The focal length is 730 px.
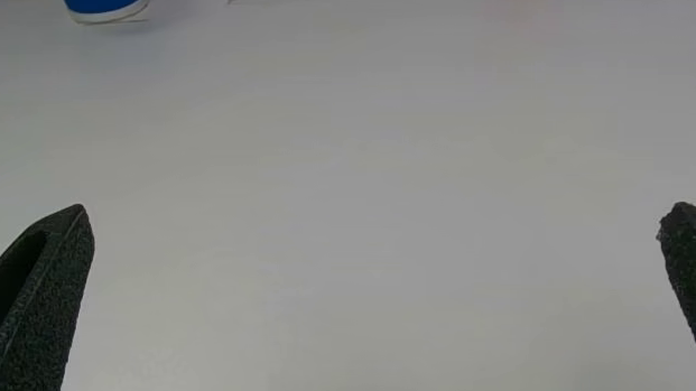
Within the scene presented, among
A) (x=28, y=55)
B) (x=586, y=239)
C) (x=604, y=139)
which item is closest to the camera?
(x=586, y=239)

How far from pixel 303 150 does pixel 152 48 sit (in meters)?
0.18

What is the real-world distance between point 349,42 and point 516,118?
14.2cm

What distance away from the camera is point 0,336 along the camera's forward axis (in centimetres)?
8.7

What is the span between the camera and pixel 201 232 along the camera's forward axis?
33.6 cm

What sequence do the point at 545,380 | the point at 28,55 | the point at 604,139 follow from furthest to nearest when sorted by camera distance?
the point at 28,55 → the point at 604,139 → the point at 545,380

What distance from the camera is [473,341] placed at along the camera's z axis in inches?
10.75

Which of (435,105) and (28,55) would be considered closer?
(435,105)

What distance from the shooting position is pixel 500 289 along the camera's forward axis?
294 millimetres

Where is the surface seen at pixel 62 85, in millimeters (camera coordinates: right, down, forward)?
(-185, -71, 466)

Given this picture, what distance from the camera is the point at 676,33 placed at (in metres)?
0.47

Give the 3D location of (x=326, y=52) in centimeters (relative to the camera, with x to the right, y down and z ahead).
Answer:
(-1.4, -9.2, 47.7)

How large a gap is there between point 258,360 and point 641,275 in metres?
0.16

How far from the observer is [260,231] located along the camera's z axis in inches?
13.13

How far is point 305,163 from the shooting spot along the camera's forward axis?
375 millimetres

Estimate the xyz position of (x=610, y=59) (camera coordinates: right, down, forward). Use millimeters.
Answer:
(156, -80, 442)

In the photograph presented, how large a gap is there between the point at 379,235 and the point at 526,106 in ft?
0.44

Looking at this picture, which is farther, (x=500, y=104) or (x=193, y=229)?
(x=500, y=104)

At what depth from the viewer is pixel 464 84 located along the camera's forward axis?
0.43m

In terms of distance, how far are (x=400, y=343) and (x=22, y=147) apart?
0.26 m

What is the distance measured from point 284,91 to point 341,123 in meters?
0.06

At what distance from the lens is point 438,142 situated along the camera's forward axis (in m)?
0.38

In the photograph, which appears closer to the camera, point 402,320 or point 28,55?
point 402,320
